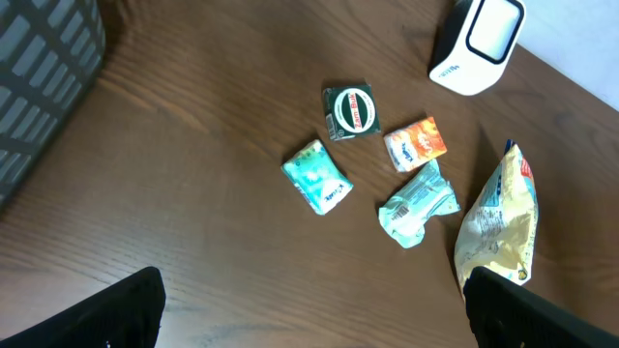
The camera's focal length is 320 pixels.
Query: Is the orange packet at pixel 416,145 narrower than 1 inch or not?
Result: No
Query: To get the teal packet at pixel 424,199 to the orange packet at pixel 416,145, which way does it have to go in the frame: down or up?
Result: up
